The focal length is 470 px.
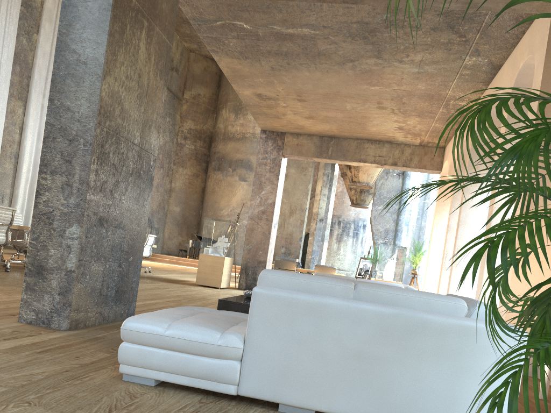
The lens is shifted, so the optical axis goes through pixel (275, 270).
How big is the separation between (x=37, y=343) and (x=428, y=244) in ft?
83.9

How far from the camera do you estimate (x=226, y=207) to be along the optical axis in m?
25.4

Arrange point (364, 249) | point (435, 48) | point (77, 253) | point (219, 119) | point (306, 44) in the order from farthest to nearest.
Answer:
point (219, 119)
point (364, 249)
point (306, 44)
point (435, 48)
point (77, 253)

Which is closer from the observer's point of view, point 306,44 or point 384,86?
point 306,44

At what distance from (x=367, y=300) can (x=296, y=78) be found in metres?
6.35

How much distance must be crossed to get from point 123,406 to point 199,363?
45 centimetres

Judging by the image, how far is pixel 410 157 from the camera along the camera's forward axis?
35.1ft

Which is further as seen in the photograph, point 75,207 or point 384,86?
point 384,86

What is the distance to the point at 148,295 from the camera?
7.08 metres

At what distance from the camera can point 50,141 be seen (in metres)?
3.72

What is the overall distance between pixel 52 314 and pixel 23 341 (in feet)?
1.92

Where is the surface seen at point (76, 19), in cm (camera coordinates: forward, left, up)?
(369, 155, 196)

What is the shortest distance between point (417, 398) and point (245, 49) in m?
6.26

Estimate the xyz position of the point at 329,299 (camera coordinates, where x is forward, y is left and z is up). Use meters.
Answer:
(2.40, -0.27, -0.15)

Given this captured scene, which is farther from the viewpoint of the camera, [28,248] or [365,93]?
[365,93]

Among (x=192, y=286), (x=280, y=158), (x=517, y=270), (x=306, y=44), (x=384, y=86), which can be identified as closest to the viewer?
(x=517, y=270)

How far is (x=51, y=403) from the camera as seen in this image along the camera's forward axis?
2.09 meters

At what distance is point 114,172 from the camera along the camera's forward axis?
13.2 ft

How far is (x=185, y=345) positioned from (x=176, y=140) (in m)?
25.1

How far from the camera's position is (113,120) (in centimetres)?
388

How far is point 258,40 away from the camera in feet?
22.0

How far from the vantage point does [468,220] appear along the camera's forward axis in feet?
25.5

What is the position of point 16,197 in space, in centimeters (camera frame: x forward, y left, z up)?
(1459, 798, 225)
